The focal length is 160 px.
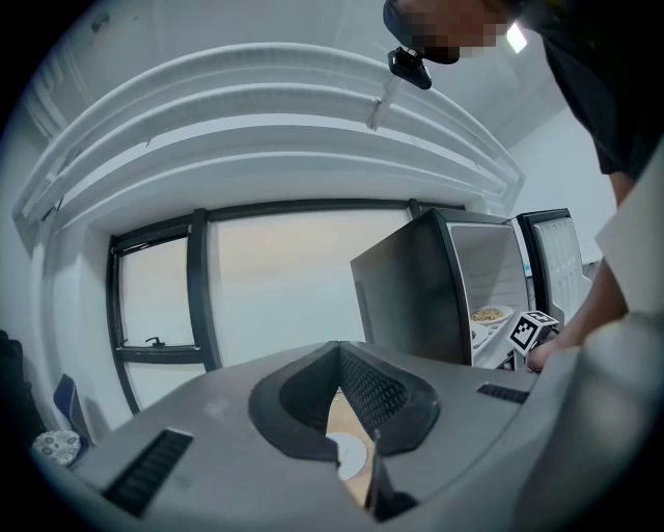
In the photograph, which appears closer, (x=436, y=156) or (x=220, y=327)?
(x=220, y=327)

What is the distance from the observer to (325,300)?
94.9 cm

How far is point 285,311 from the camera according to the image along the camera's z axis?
0.89 metres

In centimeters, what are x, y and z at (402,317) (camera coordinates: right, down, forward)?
(13.6, 10.3, 29.0)

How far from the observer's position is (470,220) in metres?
0.22

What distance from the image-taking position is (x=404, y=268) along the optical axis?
10.57 inches

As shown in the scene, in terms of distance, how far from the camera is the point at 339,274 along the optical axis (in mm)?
1008

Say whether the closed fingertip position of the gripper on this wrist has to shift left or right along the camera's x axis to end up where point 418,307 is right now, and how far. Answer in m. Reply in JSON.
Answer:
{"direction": "right", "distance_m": 0.136}

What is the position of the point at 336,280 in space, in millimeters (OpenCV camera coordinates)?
(19, 90, 995)

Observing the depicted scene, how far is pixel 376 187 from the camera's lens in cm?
104.7

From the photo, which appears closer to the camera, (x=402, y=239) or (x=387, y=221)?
(x=402, y=239)

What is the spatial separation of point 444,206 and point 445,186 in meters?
0.37

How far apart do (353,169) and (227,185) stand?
74.4cm

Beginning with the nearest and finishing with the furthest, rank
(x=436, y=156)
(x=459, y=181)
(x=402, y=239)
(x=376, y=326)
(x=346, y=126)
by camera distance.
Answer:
(x=402, y=239) < (x=376, y=326) < (x=346, y=126) < (x=436, y=156) < (x=459, y=181)

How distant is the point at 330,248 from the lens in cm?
103.6

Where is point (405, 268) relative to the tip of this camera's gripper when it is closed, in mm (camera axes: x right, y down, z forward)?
(120, -49, 157)

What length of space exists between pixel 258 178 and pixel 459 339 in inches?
40.10

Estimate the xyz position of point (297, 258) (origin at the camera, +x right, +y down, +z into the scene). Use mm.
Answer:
(-229, -49, 971)

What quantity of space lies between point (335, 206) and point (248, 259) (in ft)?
2.27

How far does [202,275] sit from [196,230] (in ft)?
0.97

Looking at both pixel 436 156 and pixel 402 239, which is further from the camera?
pixel 436 156

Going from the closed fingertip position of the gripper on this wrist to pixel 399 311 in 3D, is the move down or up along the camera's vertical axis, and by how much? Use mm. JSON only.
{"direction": "down", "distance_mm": 37}

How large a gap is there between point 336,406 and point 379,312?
1.229ft

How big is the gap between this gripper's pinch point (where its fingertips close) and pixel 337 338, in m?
0.89

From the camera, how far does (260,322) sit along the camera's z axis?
2.761ft

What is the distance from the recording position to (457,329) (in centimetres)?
17.4

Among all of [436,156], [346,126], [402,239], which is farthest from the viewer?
[436,156]
